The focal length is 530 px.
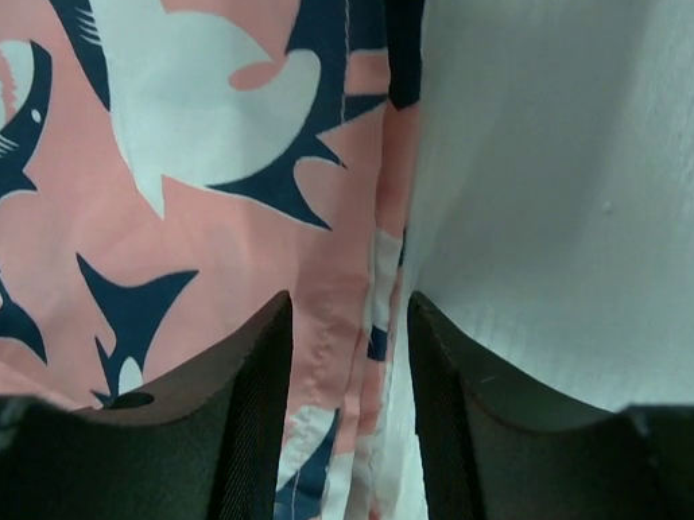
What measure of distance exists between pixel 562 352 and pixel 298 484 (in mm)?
92

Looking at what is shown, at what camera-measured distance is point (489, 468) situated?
65mm

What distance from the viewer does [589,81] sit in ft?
0.36

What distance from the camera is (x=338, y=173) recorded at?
0.13 meters

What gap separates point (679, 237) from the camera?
11.8 cm

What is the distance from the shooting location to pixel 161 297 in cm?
16.6

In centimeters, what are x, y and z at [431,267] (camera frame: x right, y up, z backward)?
(2.3, -0.1, -14.7)

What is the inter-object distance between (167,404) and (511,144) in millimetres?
94

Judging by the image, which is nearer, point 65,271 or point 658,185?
point 658,185

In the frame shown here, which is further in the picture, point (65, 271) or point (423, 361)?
point (65, 271)

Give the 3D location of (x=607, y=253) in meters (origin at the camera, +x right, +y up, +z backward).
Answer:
(0.062, 0.002, -0.126)

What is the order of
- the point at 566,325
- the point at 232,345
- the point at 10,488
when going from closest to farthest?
the point at 10,488, the point at 232,345, the point at 566,325

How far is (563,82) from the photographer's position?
113 millimetres

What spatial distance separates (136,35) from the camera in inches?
5.18

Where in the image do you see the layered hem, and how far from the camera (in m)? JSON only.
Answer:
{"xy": [376, 278], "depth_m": 0.142}

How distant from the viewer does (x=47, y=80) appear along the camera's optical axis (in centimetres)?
14.8

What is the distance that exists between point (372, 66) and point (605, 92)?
0.163 feet

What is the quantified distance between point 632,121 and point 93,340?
0.581 feet
